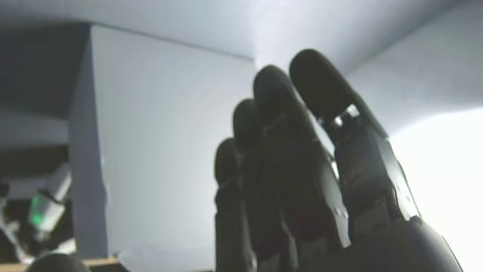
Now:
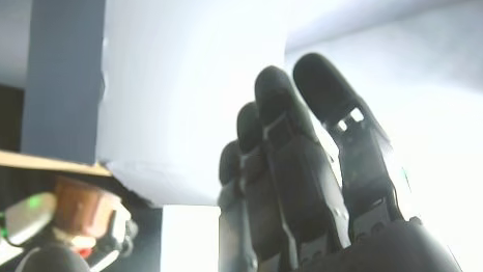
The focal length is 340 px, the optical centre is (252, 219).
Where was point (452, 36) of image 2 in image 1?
[417, 65]
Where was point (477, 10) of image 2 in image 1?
[433, 36]
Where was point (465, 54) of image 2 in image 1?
[433, 77]
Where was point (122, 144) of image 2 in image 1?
[129, 235]
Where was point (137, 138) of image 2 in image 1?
[141, 227]
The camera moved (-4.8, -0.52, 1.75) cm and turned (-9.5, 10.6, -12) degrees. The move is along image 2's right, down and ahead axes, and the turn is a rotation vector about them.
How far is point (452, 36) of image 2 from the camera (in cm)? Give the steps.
Same point in image 1: (417, 65)
Lens distortion: small
Without the rotation = (417, 65) rotated by (9.5, -10.6, 12) degrees = (389, 40)
Shift in x = 389 - 452 = -63 px
Pixels from centre = 389 - 252 = 137 px
Depth = (focal length * move right - pixels from centre * move ahead) / shift = (340 * (-4.8) - 137 * 1.75) / (-63) = (-1632 - 239.75) / (-63) = -1871.75 / (-63) = 29.7 cm
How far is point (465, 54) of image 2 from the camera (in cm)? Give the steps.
Same point in image 1: (433, 77)
Lens distortion: small
Without the rotation = (433, 77) rotated by (9.5, -10.6, 12) degrees = (399, 57)
Shift in x = 399 - 465 = -66 px
Pixels from centre = 399 - 252 = 147 px
Depth = (focal length * move right - pixels from centre * move ahead) / shift = (340 * (-4.8) - 147 * 1.75) / (-66) = (-1632 - 257.25) / (-66) = -1889.25 / (-66) = 28.6 cm
